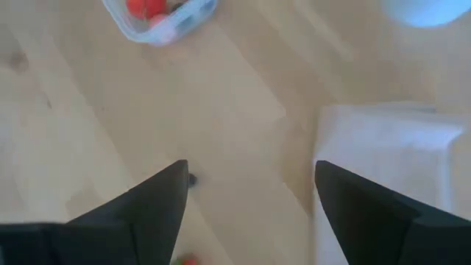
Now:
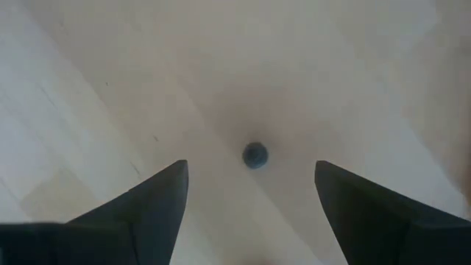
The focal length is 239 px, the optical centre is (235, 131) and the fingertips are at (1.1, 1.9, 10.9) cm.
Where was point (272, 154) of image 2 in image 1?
[201, 181]
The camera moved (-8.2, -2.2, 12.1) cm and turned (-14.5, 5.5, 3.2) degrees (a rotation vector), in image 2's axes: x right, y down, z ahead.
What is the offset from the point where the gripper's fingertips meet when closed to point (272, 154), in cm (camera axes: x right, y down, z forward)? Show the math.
In image 1: (201, 181)
Lens distortion: small
With the camera's turn undone = (201, 181) rotated by (14.5, -5.5, -3.2) degrees = (179, 123)
Parallax in x = 179 - 272 = -93 px
Pixels from centre = 179 - 235 = -56 px
Depth = (focal length * move right - pixels from centre * move ahead) / parallax = (239 * (-8.2) - (-56) * 12.1) / (-93) = (-1959.8 - (-677.6)) / (-93) = -1282.2 / (-93) = 13.8 cm
Right of the camera = (x - centre x) * depth / focal length = (272 - 235) * 13.8 / 239 = 2.1 cm
Down from the camera = (y - centre y) * depth / focal length = (154 - 131) * 13.8 / 239 = 1.3 cm
From the fingertips = (right, down, depth) - fingertips = (2.1, 1.3, 13.8) - (1.1, 1.9, 10.9) = (1.0, -0.6, 2.9) cm
Would the fingertips close on that exact spot? no
